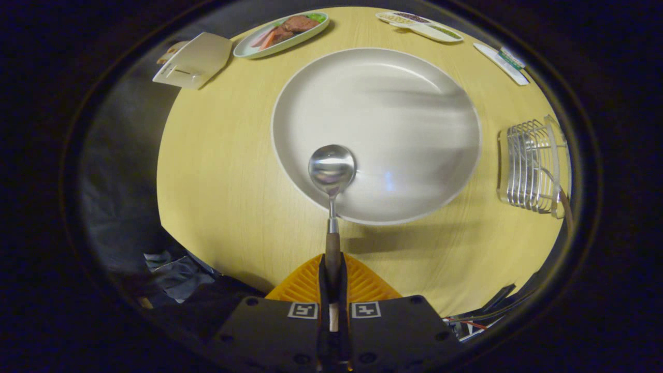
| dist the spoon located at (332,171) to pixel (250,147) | 131 mm |
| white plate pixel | (441,93) |
